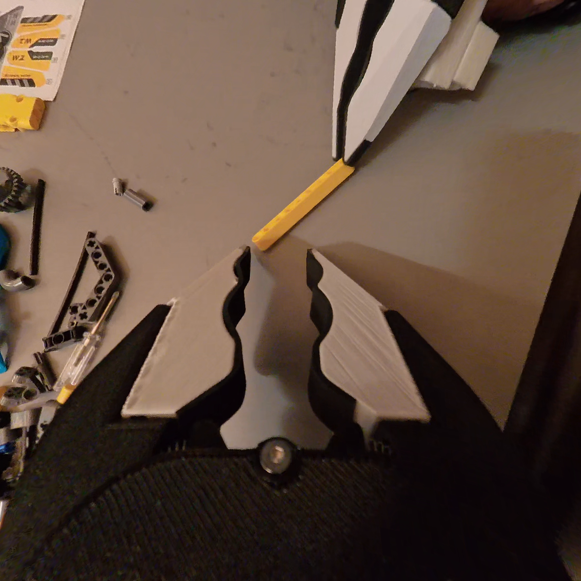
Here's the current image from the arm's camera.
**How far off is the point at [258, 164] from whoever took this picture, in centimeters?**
The range from the camera to the point at [258, 164] is 16.8 centimeters.

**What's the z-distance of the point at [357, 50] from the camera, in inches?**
The depth of the point at [357, 50] is 5.2 inches.

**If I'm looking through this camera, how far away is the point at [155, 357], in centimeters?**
The depth of the point at [155, 357] is 7.5 centimeters.

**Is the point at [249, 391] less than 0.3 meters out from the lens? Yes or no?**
Yes

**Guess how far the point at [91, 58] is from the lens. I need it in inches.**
From where the picture was taken, the point at [91, 58] is about 7.5 inches away.

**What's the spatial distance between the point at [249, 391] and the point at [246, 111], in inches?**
The Euclidean distance from the point at [249, 391] to the point at [246, 111] measures 6.7 inches.

